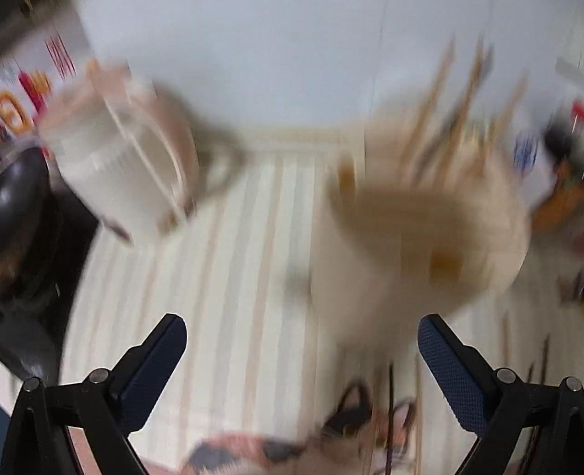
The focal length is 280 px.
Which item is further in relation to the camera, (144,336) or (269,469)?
(144,336)

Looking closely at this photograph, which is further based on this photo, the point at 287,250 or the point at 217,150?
the point at 217,150

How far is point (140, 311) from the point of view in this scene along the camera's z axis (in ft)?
1.007

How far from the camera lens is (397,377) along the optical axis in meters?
0.257

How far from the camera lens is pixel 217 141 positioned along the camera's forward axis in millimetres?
396

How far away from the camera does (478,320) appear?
10.85 inches

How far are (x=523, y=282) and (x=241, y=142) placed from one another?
0.461 meters

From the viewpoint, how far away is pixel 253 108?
347 mm

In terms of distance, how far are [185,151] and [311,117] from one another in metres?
0.183

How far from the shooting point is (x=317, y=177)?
39.0 centimetres

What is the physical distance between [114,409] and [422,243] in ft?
0.464

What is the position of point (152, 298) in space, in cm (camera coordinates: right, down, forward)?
(-17.5, 7.7, 31.5)

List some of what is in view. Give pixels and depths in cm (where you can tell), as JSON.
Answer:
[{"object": "pink-lidded kettle", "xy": [124, 161], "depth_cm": 24.0}, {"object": "black pan", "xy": [1, 225]}, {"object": "cream utensil holder", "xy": [418, 243], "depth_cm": 12.7}, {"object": "mat", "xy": [225, 280], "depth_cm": 32.4}]

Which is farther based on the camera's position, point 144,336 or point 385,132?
point 144,336

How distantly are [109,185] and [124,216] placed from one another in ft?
0.174

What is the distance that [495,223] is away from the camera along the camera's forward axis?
0.422ft

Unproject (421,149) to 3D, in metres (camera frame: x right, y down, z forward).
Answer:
(0.087, -0.059, 0.166)

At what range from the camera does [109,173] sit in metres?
0.237
